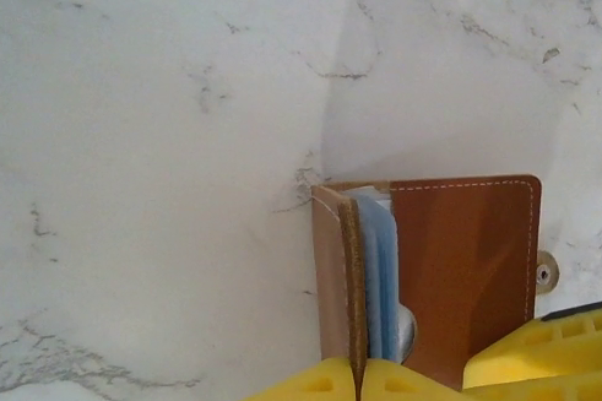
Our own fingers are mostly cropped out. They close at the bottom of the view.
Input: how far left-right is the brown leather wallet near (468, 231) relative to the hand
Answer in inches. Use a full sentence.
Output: In the left-right direction, the brown leather wallet near (468, 231) is displaced from the claw by 1.5 in to the right.
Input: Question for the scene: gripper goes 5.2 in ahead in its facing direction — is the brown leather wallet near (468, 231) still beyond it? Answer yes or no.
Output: No
